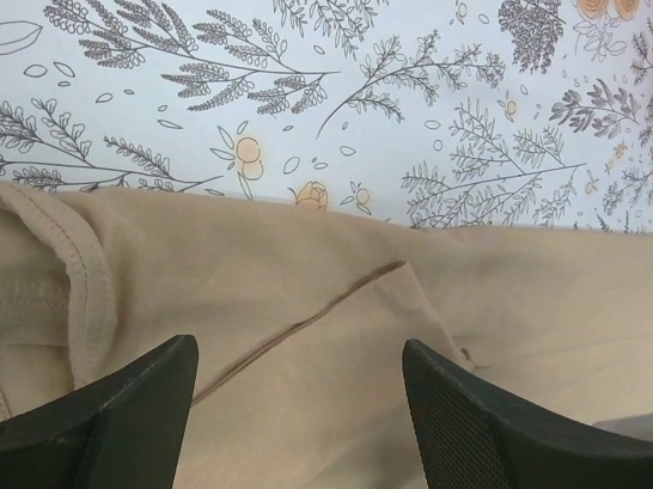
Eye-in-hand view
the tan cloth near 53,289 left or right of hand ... Left
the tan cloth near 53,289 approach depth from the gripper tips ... 2.1cm
